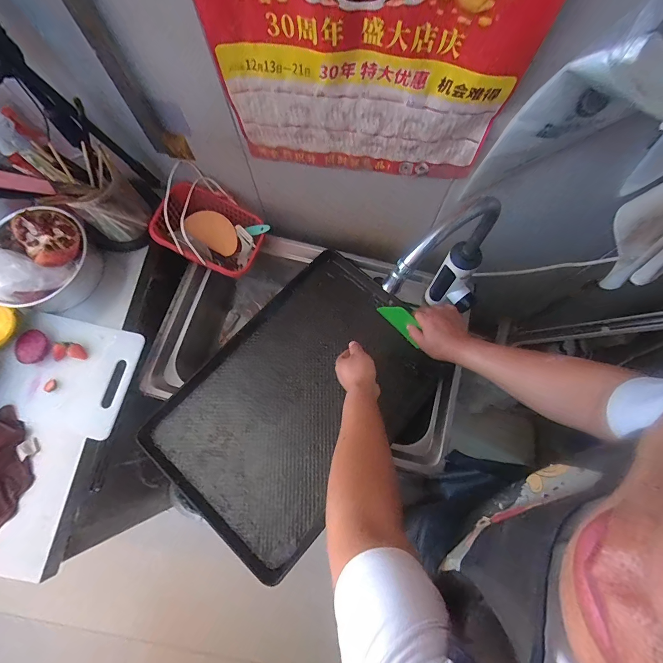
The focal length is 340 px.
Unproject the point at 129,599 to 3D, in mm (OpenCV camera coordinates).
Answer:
(-713, 945, 1212)

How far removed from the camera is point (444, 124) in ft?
1.70

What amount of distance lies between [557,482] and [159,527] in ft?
4.56

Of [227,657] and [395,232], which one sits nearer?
[395,232]

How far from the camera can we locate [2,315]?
2.171ft

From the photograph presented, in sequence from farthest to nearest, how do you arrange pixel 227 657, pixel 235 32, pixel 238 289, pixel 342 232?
pixel 227 657 > pixel 238 289 > pixel 342 232 > pixel 235 32

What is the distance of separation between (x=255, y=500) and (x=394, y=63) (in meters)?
0.76

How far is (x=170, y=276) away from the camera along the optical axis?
843mm

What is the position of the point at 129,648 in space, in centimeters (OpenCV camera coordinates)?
(-70.6, 110.5, 119.9)

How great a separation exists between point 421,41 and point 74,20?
0.46 meters

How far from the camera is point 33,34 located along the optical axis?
1.620ft

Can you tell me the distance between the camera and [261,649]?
1213 mm

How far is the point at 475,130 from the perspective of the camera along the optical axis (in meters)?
0.52

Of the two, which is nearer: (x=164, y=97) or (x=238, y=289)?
(x=164, y=97)

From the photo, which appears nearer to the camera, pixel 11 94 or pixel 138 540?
pixel 11 94

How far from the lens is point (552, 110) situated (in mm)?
413

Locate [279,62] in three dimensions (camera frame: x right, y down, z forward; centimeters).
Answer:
(-7.3, -37.7, 48.1)

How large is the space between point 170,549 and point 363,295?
1194mm

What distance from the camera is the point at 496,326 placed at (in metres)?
1.09

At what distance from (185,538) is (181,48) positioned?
1455mm

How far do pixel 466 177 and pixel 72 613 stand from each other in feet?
5.94

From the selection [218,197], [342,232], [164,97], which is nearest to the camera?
[164,97]

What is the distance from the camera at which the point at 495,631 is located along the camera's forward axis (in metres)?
0.20
